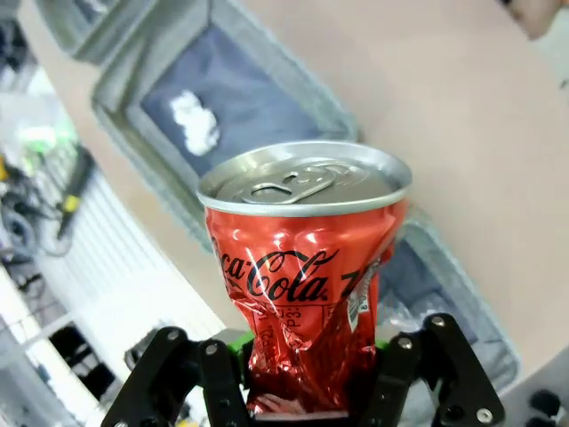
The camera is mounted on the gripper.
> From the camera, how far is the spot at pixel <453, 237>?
37.0cm
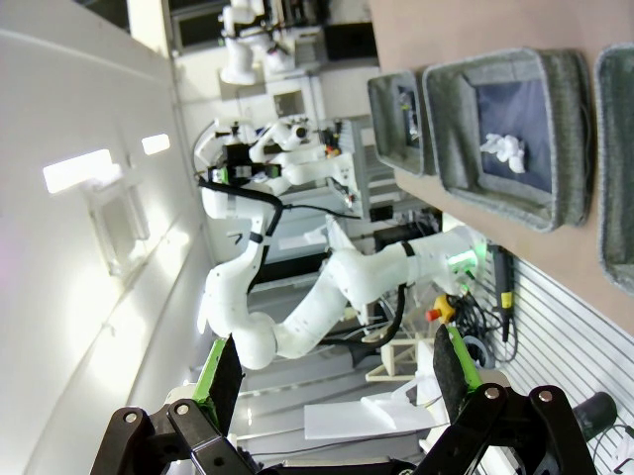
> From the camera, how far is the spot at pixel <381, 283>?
89.6cm
